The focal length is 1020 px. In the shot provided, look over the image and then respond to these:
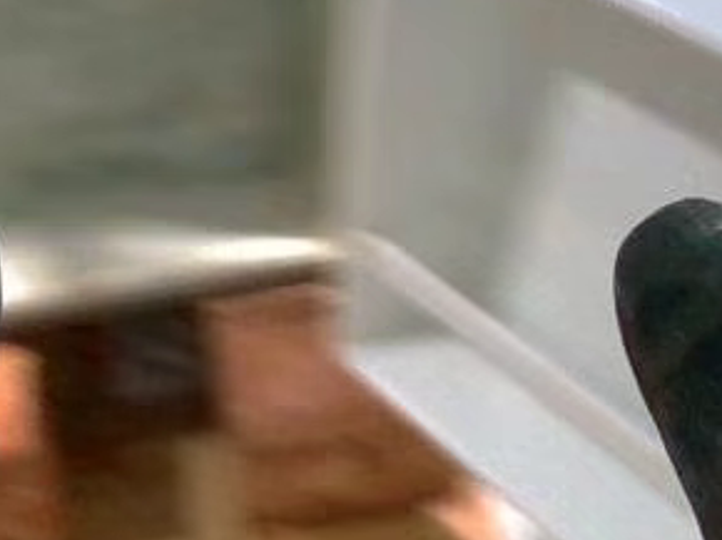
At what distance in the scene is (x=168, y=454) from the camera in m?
0.916

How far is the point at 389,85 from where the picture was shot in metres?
0.559

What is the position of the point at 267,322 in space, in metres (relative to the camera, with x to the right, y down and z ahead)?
(-0.075, 0.042, 0.803)

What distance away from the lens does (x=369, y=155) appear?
0.602 m

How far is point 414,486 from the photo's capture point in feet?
2.818

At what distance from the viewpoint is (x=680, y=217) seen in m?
0.101

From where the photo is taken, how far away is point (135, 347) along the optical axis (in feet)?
3.198

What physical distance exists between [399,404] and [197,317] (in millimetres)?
190

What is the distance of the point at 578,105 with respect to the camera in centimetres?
49.6

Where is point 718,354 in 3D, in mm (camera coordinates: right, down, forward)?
(29, 7, 88)

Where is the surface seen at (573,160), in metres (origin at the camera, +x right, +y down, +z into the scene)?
(0.105, -0.055, 0.518)

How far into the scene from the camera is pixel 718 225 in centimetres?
9.6

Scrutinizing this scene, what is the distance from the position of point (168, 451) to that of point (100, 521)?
0.279 feet

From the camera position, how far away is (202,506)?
2.929 feet
